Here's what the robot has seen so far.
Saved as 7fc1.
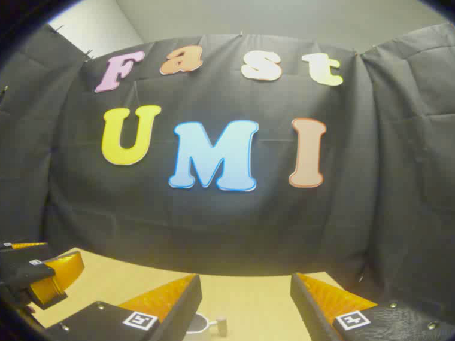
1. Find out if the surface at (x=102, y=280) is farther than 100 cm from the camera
Nope
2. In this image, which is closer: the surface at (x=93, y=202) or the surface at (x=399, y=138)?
surface at (x=399, y=138)
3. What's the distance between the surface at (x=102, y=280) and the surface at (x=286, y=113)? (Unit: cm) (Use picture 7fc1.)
101.5
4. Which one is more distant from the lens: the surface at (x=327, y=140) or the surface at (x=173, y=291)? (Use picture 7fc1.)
surface at (x=327, y=140)
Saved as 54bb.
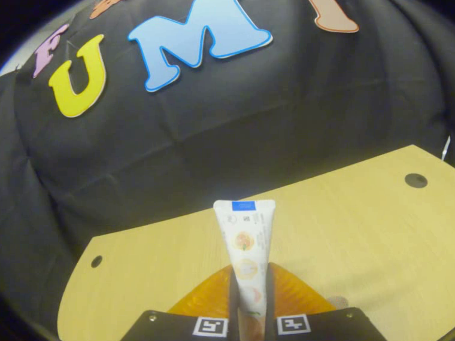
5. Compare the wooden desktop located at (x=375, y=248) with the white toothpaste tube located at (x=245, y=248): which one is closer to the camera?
white toothpaste tube
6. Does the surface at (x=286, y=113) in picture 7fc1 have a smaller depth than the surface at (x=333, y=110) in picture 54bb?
Nope
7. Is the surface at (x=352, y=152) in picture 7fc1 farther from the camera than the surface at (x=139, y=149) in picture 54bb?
Yep
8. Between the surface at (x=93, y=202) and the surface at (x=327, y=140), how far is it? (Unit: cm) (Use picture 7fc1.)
110.9
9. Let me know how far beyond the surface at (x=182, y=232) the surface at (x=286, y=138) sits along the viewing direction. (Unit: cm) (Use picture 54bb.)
6.6
